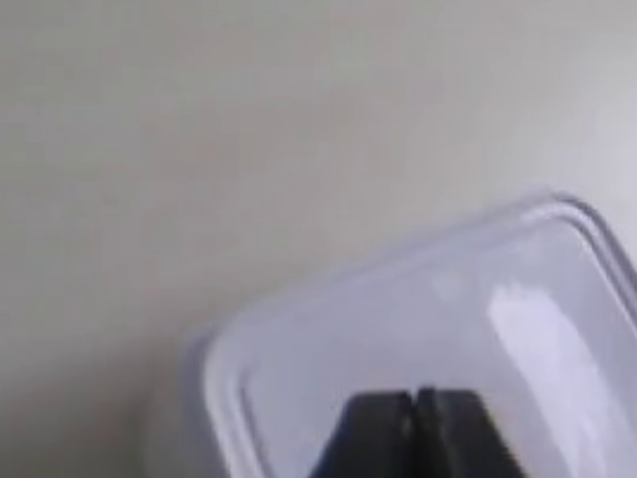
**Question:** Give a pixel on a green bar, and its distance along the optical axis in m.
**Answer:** I don't see any green bar in this image.

**Question:** I'm checking: the container seen at x=574, y=338 further than 0.2 m from the camera? True or false?
**Answer:** true

**Question:** Which of these two is further from the camera: the spot at x=455, y=474, the spot at x=552, y=5? Tell me briefly.
**Answer:** Probably the spot at x=552, y=5.

**Question:** distance camera the spot at x=13, y=191
Answer in m. Answer in a sentence.
**Answer:** The spot at x=13, y=191 sits about 0.404 m away.

